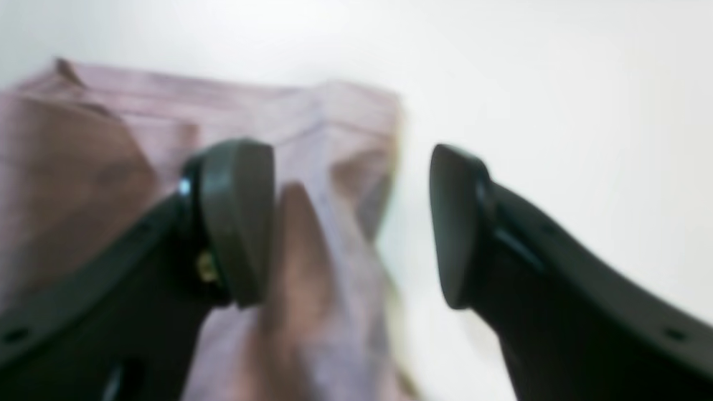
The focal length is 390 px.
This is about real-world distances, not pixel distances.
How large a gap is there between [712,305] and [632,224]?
0.038 m

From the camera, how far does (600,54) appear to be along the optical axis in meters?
0.127

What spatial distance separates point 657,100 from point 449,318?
9.8 cm

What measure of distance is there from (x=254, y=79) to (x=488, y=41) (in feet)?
0.257

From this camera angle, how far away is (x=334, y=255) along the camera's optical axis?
13.0cm

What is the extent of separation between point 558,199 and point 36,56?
0.184m

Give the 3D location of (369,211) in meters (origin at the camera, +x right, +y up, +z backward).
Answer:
(0.004, -0.004, -0.132)

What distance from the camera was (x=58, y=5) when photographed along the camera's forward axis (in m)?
0.132

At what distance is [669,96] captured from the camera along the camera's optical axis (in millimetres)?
128

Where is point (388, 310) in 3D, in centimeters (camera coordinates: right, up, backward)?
(1.1, -3.7, -13.2)

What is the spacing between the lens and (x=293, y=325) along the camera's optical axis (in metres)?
0.133

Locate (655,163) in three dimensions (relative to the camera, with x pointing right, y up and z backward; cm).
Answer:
(9.7, 1.2, -12.9)

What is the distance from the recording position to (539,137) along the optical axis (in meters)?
0.129

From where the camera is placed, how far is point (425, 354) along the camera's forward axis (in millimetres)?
134

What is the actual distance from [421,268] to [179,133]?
9.1cm

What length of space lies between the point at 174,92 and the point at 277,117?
0.118 ft

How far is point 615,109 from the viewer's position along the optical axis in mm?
128

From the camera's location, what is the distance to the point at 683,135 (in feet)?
0.420
